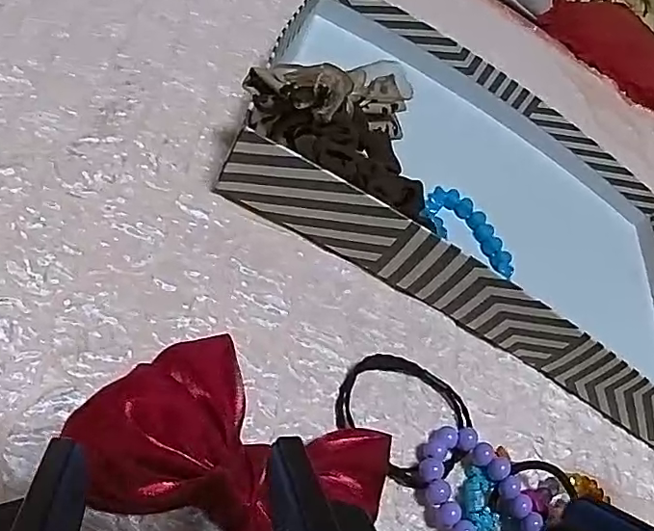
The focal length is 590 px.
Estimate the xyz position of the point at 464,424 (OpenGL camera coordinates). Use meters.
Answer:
(0.061, -0.065, -0.241)

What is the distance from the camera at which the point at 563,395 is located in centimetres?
29.1

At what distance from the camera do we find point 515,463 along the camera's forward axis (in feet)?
0.802

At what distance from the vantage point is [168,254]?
0.721 feet

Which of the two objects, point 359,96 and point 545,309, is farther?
point 359,96

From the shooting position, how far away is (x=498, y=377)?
0.271 m

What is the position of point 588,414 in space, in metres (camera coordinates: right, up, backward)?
(0.146, -0.076, -0.294)

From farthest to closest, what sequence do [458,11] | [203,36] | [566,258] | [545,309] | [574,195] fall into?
1. [458,11]
2. [574,195]
3. [566,258]
4. [203,36]
5. [545,309]

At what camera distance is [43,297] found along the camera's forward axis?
183 millimetres

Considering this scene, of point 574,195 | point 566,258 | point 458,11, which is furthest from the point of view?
point 458,11

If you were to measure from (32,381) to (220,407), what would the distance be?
6.2cm

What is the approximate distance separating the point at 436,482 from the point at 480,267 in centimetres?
9.1

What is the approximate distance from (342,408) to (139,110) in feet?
0.535

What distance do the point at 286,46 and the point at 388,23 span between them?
119mm

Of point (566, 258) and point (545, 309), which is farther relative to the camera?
point (566, 258)

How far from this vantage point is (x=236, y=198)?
252 millimetres

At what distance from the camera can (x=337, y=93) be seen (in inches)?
10.24

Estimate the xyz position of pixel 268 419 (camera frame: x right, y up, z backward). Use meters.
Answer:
(-0.019, -0.053, -0.199)

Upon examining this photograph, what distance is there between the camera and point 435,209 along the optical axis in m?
0.314

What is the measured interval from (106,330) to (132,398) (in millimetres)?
48

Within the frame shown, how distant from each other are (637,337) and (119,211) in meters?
0.339

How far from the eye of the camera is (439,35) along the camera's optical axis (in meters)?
0.404

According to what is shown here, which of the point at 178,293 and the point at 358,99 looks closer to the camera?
the point at 178,293
